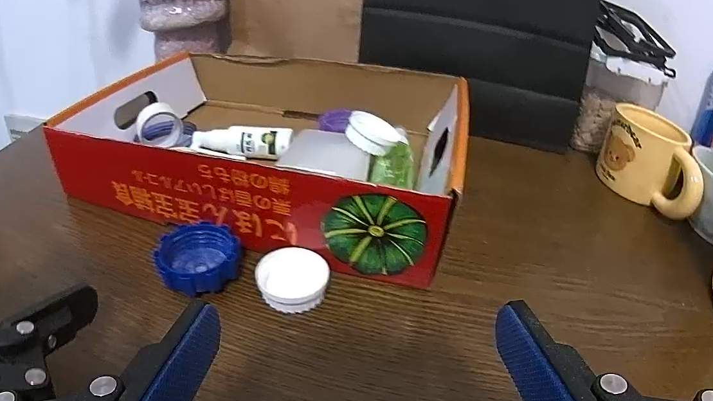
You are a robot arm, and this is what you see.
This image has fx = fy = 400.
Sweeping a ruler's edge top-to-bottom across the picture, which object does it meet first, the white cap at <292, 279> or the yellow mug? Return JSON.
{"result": "the yellow mug"}
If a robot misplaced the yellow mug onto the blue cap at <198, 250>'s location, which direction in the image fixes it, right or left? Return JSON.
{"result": "right"}
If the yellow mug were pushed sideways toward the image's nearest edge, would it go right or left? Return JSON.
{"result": "right"}
